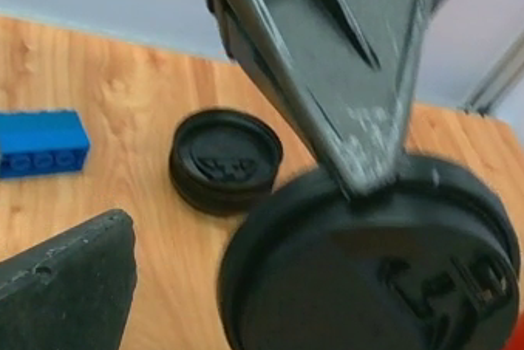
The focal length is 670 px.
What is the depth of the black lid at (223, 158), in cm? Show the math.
Physical size ≈ 9.4 cm
Endpoints: (206, 211), (239, 112)
Apparent size = sqrt((239 - 206)^2 + (211 - 112)^2) = 104 px
Distance from the camera = focal length * physical size / apparent size = 670 * 9.4 / 104 = 60.6 cm
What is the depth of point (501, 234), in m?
0.179
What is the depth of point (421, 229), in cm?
16.4
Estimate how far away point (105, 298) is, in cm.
13.2
